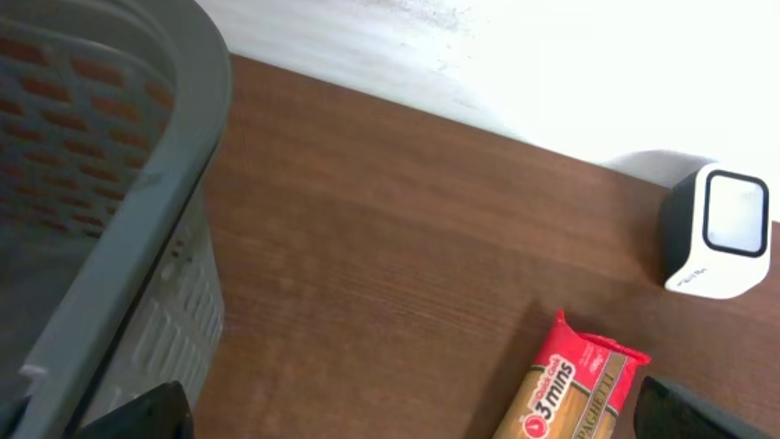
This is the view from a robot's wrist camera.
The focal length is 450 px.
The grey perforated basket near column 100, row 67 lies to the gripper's left.
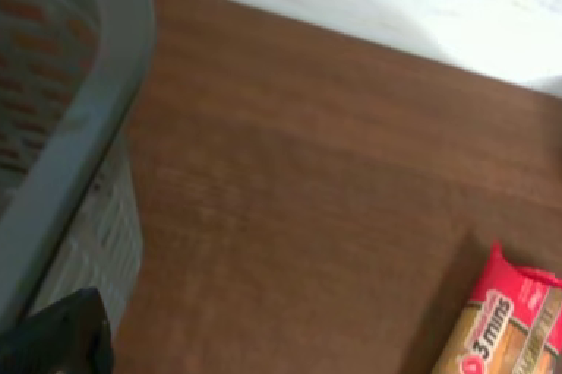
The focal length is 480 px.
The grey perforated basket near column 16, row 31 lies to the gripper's left.
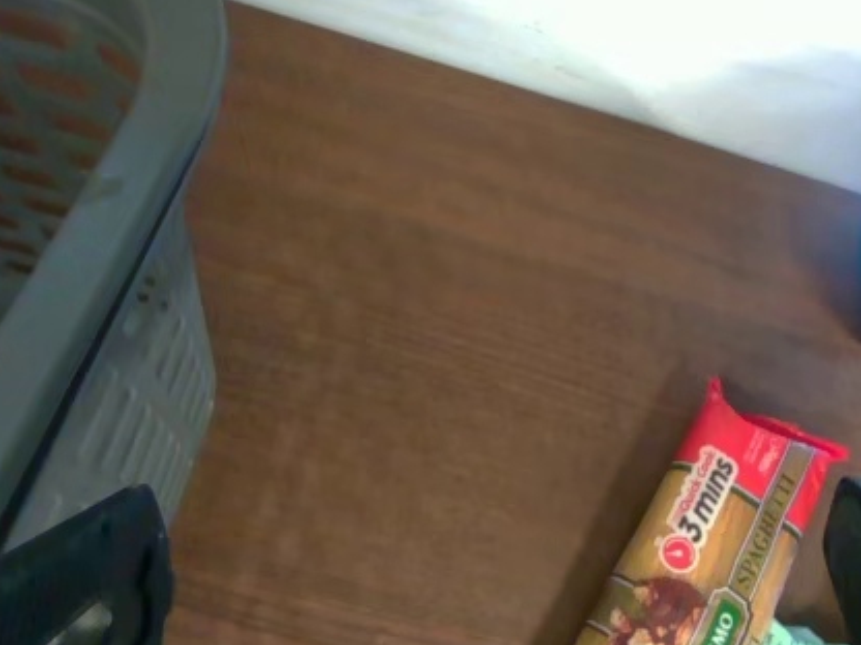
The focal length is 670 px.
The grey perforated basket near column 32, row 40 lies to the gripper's left.
